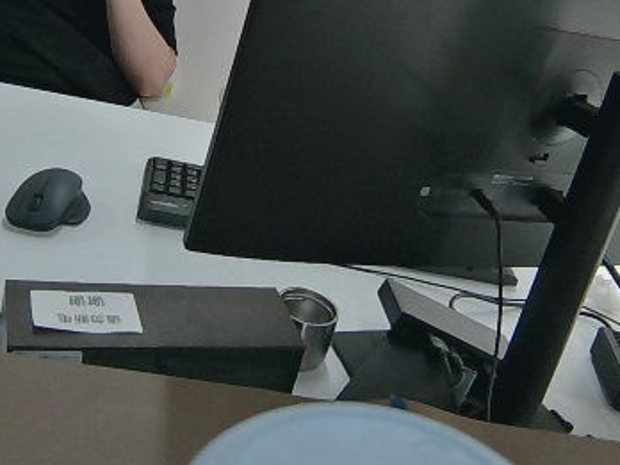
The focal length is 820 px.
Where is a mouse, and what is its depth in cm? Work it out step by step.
Location: (50, 200)
Opposite edges: (6, 209), (82, 192)
Size in pixels = sqrt((82 - 6)^2 + (209 - 192)^2) = 78 px
Physical size: about 7.8 cm
Depth = focal length * physical size / size in pixels = 820 * 7.8 / 78 = 82.0 cm
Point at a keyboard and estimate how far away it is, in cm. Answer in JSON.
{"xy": [168, 189], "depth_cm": 93.8}
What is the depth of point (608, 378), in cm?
79.5
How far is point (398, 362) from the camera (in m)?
0.697
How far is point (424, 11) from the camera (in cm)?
55.9
